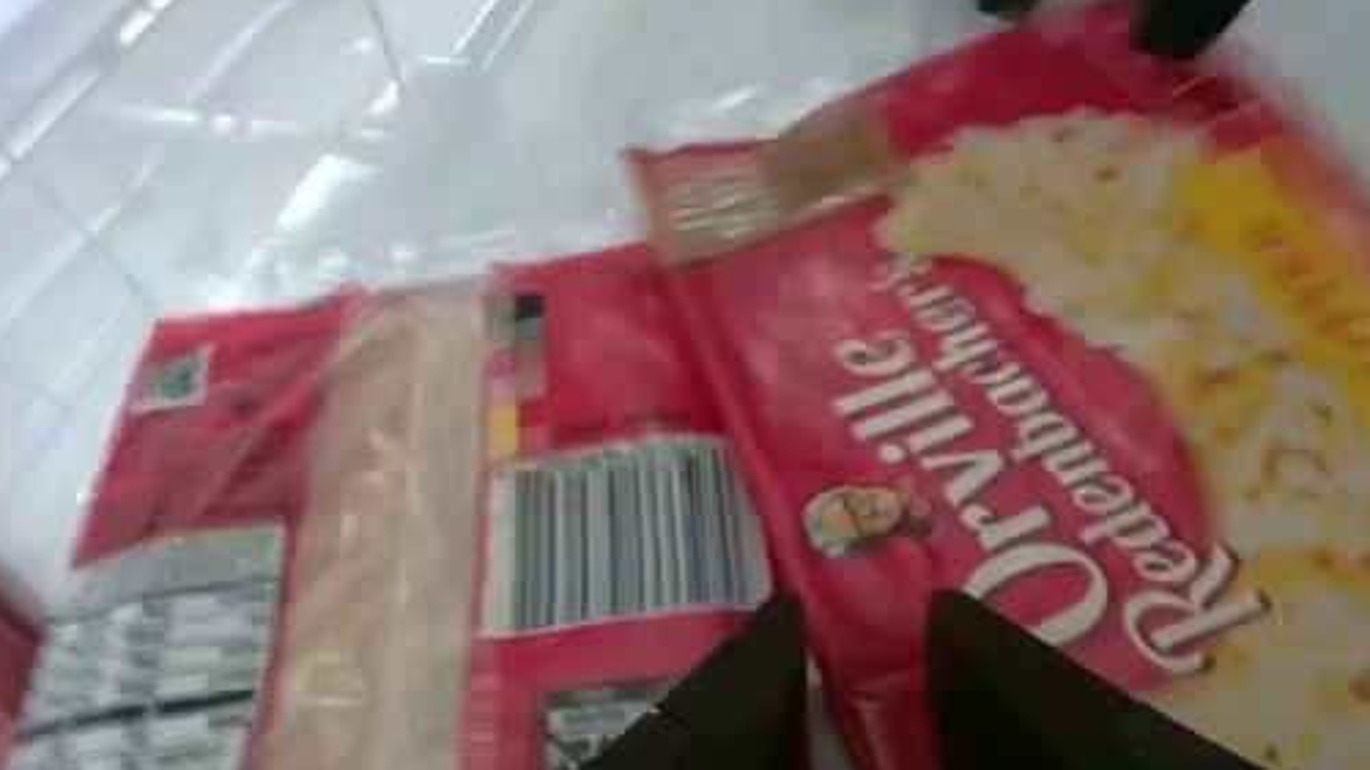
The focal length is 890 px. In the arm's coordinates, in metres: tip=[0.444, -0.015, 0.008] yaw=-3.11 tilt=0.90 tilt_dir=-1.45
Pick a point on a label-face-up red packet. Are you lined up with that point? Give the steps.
Label-face-up red packet: pixel (1026, 511)
Going straight down, the gripper lands at: (867, 645)
Gap right in the image ≈ 0.020 m
Gap up in the image ≈ 0.014 m
Image right, in the arm's axes = (cos(yaw), sin(yaw)) = (cos(-3.11), sin(-3.11)) = (-1.000, -0.032)
Image up, in the arm's axes = (-sin(yaw), cos(yaw)) = (0.032, -1.000)
Move = gap right × image right + gap up × image up = 0.020 × (-1.000, -0.032) + 0.014 × (0.032, -1.000) = (-0.020, -0.015) m
Goal = tip + move = (0.444, -0.015) + (-0.020, -0.015) = (0.424, -0.030) m
Distance to move = √((-0.020)² + (-0.015)²) = 0.025 m
Lined up (within 0.02 m)? 0.025 ≥ 0.02, so no
